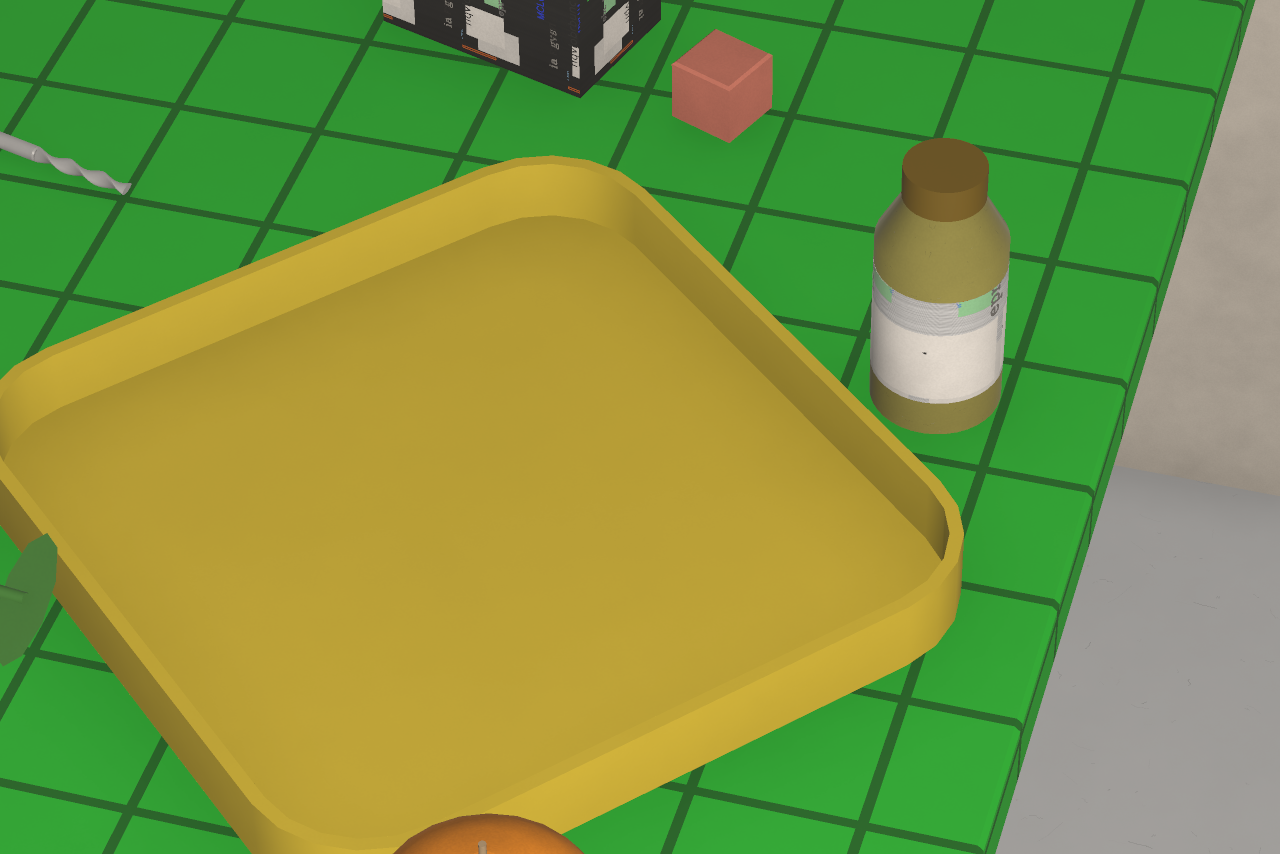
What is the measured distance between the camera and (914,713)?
4.650 ft

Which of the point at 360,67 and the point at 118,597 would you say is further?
the point at 360,67

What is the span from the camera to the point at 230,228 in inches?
63.20

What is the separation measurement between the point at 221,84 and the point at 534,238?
160 millimetres

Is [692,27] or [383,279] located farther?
[692,27]

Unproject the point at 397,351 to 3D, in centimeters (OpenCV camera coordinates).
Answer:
(-8.9, -2.8, 154.9)

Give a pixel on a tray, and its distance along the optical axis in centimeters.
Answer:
(471,515), 148.5 centimeters

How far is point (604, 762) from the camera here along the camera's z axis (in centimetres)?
137.0

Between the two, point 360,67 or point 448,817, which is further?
point 360,67

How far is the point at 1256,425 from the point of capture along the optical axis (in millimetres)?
2362

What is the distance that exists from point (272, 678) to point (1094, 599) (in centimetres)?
98.0

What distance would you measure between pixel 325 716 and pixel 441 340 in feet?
0.626

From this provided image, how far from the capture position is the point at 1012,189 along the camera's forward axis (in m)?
1.616

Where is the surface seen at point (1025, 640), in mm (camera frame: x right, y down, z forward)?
(131, 73, 1441)

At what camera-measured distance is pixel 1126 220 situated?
5.256ft

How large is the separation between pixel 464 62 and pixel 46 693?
36.6 centimetres

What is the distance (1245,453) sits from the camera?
237.8 cm

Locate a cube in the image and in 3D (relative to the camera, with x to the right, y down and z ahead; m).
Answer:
[722,85], at (0.032, -0.131, 1.621)

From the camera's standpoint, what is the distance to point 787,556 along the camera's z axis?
1.468 meters
